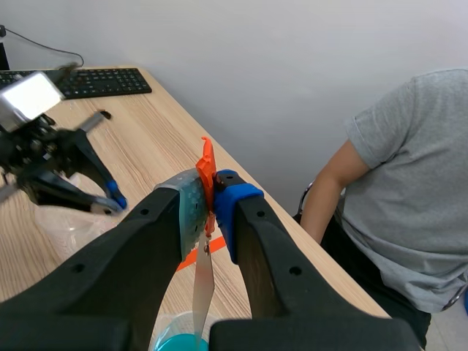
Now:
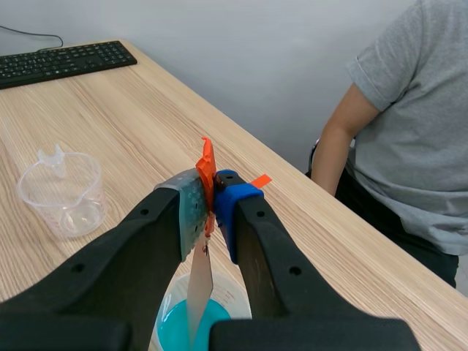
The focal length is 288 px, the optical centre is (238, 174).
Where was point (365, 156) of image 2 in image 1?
[353, 207]
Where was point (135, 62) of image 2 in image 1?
[150, 91]
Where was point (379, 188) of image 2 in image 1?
[362, 239]
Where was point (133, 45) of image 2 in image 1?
[149, 74]
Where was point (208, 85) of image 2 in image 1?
[213, 119]
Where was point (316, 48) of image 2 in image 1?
[319, 100]
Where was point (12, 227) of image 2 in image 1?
[18, 243]
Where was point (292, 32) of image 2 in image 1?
[298, 83]
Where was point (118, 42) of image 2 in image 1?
[136, 69]
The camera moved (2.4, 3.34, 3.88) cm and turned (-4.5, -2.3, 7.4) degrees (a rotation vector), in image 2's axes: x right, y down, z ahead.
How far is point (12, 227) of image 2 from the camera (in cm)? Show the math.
Match in image 1: (18, 243)
Lens distortion: small
Corrected for the turn = (18, 243) rotated by (4.5, 2.3, -7.4) degrees = (48, 244)
Shift in x = 48 - 12 = 36 px
Pixels from centre = 48 - 238 = -190 px
Depth = (focal length × move right - pixels from centre × move ahead) / shift = (288 × 2.4 - (-190) × 3.88) / 36 = (691.2 - (-737.2)) / 36 = 1428.4 / 36 = 39.7 cm
